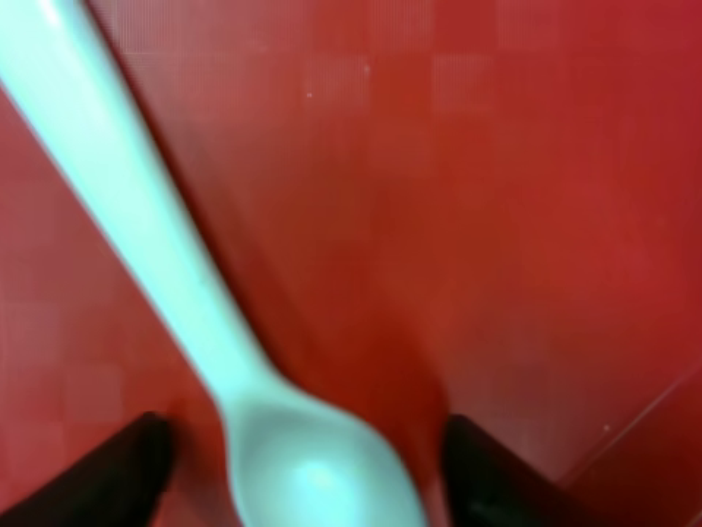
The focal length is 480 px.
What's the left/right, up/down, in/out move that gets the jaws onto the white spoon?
right by 0.1 in, down by 0.2 in, back by 0.2 in
